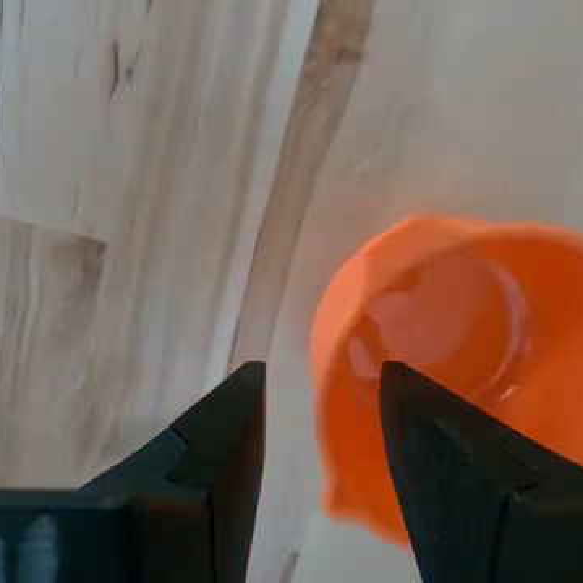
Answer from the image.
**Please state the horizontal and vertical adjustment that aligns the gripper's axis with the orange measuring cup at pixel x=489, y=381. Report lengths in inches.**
right 2.3 in, down 1.2 in

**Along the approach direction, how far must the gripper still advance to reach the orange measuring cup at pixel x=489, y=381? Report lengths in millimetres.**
58 mm

